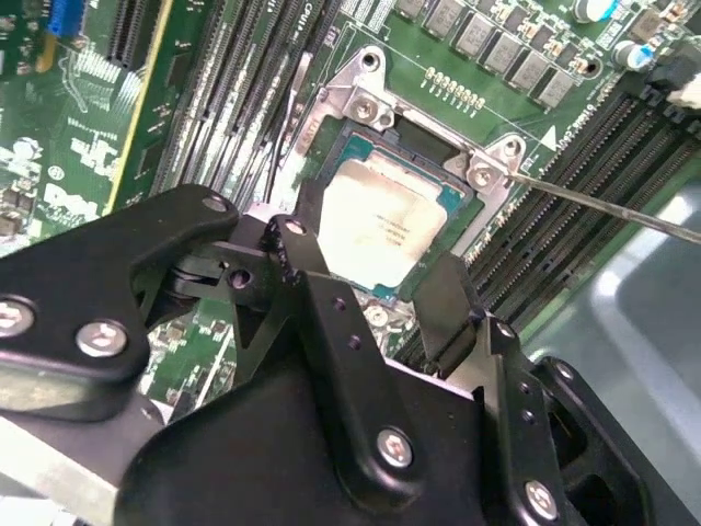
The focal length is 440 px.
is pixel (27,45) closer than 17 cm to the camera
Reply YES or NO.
YES

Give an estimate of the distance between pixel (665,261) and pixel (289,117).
14.3 cm

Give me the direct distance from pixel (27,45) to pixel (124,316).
10.3 cm

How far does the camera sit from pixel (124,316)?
6.5 cm

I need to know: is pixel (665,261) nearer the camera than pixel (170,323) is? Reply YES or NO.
YES

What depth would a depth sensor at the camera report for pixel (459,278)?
13.7 cm

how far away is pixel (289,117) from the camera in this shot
14.5 cm

